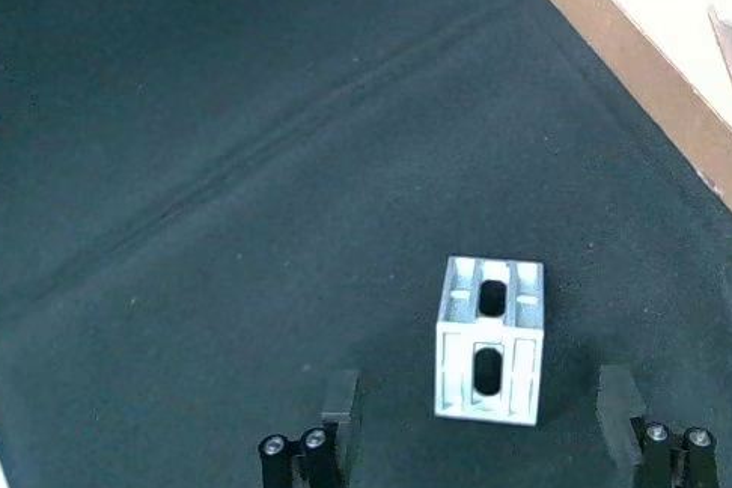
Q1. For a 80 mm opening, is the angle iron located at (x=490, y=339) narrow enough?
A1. yes

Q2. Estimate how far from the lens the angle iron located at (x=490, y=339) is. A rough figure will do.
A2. 186 mm

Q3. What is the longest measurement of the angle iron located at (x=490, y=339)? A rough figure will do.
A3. 55 mm

